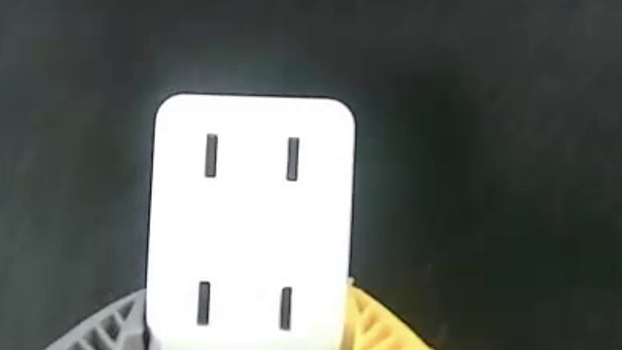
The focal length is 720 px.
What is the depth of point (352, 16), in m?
0.14
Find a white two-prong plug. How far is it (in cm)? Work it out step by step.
Location: (251, 172)
Opposite edges: (147, 276), (345, 286)
Size in the image = sqrt((345 - 147)**2 + (286 - 276)**2) = 198 px
Physical size ~ 3.1 cm
Depth = focal length * physical size / size in the image = 720 * 3.1 / 198 = 11.3 cm
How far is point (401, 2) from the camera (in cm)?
13.4
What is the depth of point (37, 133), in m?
0.14
